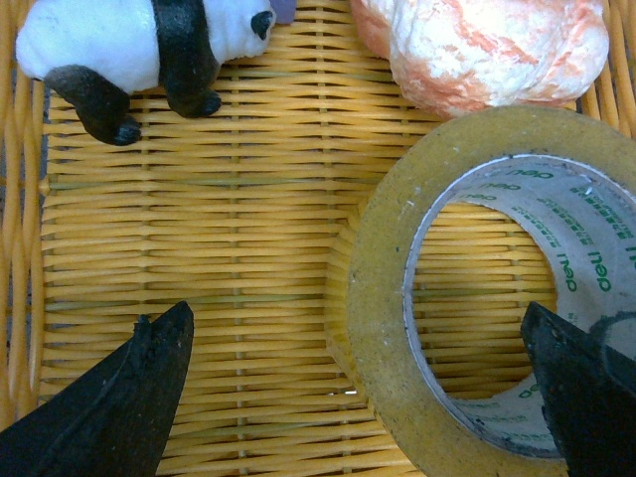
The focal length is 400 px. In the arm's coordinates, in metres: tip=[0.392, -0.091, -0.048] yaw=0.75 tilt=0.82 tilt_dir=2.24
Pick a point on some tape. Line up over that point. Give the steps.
Tape: at (383, 288)
Where the gripper would land: (357, 316)
Offset right in the picture ≈ 0.005 m
Offset up in the picture ≈ 0.006 m
Picture right, in the arm's axes = (cos(yaw), sin(yaw)) = (cos(0.75), sin(0.75)) = (0.732, 0.682)
Picture up, in the arm's axes = (-sin(yaw), cos(yaw)) = (-0.682, 0.732)
Move = offset right × picture right + offset up × picture up = 0.005 × (0.732, 0.682) + 0.006 × (-0.682, 0.732) = (0.000, 0.008) m
Goal = tip + move = (0.392, -0.091) + (0.000, 0.008) = (0.392, -0.083) m
Length of the move = √(0.000² + 0.008²) = 0.008 m
Lined up before moving (within 0.02 m)? 0.008 < 0.02, so yes
